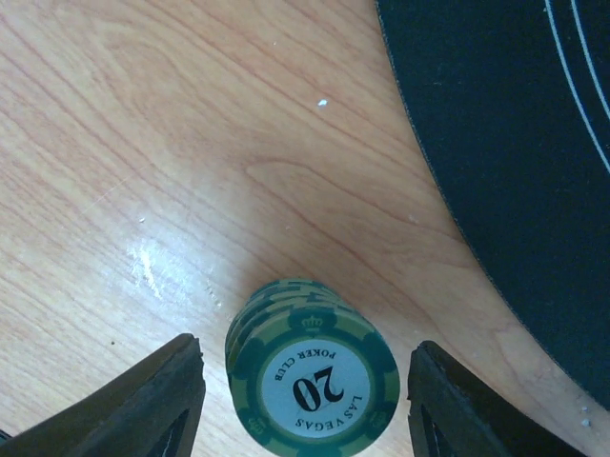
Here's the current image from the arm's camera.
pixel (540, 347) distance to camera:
4.7in.
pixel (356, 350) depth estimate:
3.4in.
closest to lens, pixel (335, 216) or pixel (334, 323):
Pixel (334, 323).
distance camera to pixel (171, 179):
4.6in.
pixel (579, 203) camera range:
4.4in.
